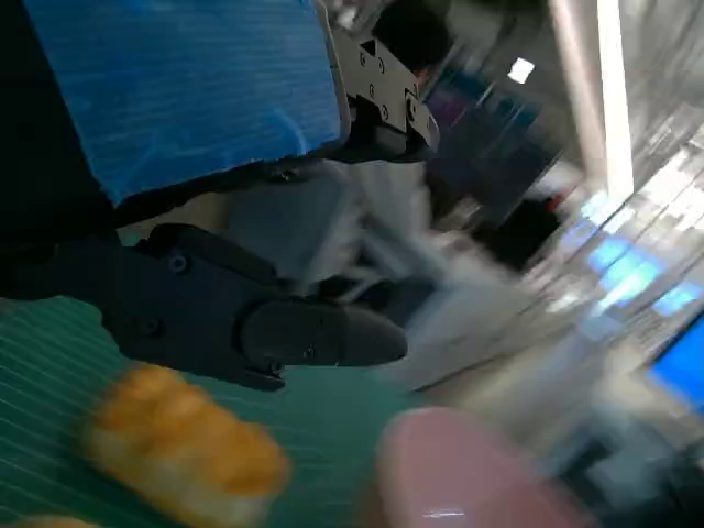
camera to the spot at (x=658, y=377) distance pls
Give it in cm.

Approximately 99.4 cm.

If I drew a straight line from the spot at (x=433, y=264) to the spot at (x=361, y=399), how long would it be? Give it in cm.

Approximately 103.2 cm.

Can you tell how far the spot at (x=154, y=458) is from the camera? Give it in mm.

That's 225 mm.

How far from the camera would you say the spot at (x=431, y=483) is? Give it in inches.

12.9 in, roughly.

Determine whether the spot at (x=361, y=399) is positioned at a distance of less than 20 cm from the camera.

no

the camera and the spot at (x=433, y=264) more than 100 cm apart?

yes

